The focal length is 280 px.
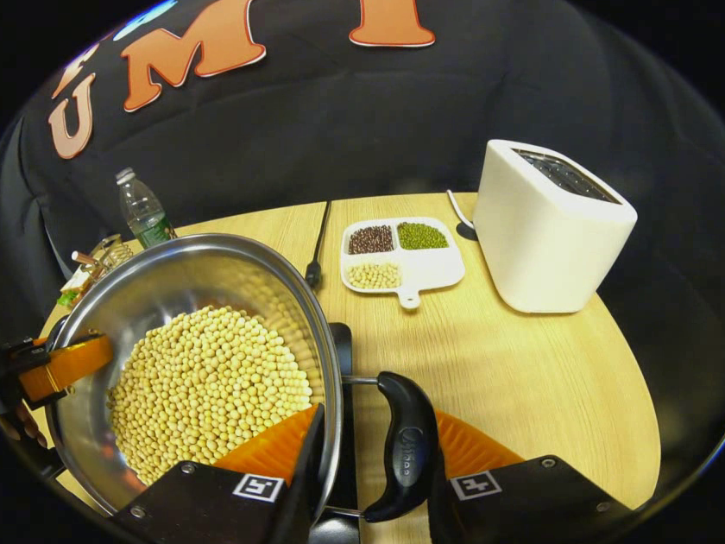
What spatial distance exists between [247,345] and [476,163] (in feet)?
1.728

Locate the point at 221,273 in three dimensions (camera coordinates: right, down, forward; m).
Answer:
(-0.118, 0.000, 0.211)

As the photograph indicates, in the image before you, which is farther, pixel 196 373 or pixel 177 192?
pixel 177 192

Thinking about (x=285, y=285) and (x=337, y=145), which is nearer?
(x=285, y=285)

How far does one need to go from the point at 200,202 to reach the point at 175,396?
515mm

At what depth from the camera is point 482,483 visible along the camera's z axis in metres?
0.055

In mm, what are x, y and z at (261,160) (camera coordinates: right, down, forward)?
(-211, -271, 514)

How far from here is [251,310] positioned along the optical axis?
22.2cm

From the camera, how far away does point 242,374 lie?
190mm

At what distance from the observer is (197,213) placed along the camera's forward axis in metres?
0.548

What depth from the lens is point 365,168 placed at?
53.0 cm

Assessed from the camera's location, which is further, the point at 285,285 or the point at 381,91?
the point at 381,91

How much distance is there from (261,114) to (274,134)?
0.059 meters

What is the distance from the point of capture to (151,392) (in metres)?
0.169

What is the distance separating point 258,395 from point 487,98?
0.575m

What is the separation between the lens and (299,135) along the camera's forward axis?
0.484 m

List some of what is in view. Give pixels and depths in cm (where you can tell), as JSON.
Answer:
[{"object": "black induction cooktop", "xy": [342, 343]}, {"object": "black cable", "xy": [318, 239]}, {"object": "white toaster", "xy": [551, 226]}, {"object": "pot", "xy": [180, 278], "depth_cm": 21.4}]

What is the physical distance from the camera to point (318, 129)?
47.3cm
